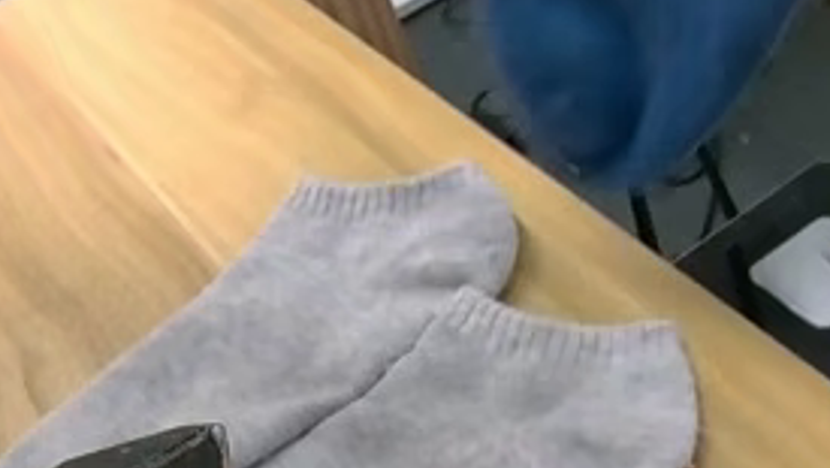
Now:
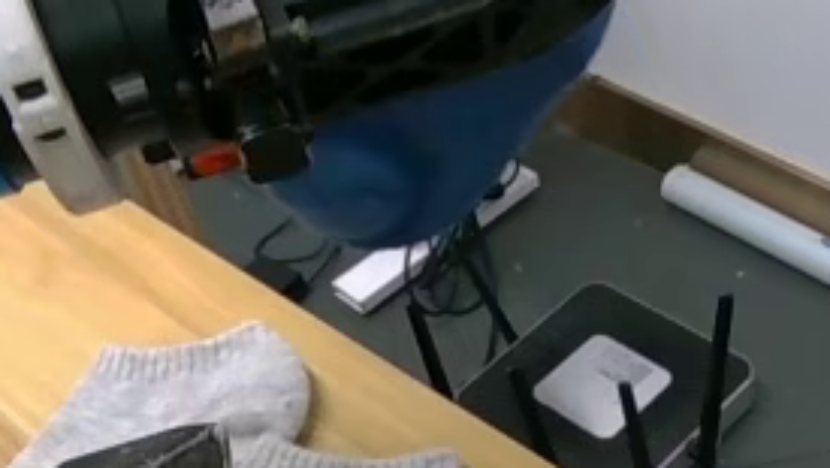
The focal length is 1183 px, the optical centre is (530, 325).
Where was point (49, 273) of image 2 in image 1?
[254, 97]
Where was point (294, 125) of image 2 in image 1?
moved
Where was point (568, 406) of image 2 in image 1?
[786, 290]
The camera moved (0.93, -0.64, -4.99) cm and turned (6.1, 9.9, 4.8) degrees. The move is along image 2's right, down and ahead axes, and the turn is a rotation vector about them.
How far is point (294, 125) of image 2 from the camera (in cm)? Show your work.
Match in image 1: it moved, so can't triangulate
Estimated depth ≈ 22.9 cm
